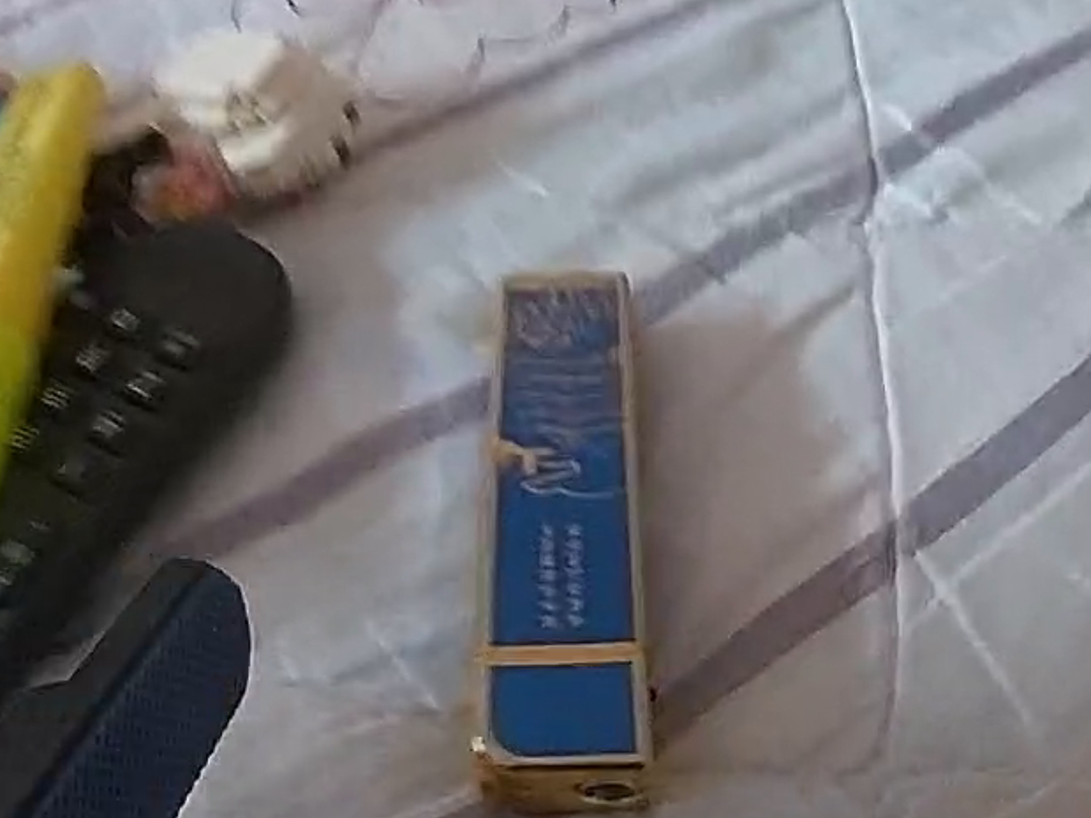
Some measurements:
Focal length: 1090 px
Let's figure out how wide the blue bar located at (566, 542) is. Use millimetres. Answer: About 19 millimetres.
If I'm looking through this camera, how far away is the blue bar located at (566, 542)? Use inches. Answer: About 5.1 inches.
